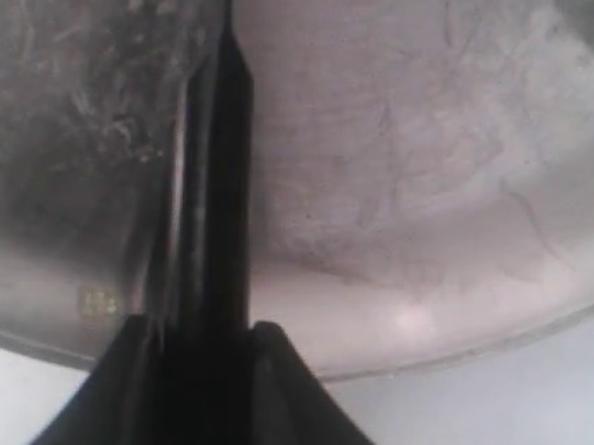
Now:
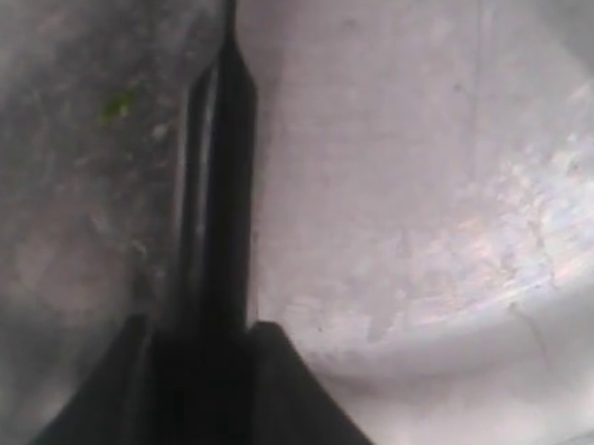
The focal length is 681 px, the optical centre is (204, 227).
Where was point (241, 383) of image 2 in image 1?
on the gripper
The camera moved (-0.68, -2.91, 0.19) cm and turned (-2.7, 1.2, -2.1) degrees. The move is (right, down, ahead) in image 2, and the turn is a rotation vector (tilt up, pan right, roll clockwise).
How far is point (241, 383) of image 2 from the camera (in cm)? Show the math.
In image 1: it moves with the camera, so can't triangulate
Depth ≈ 10.2 cm
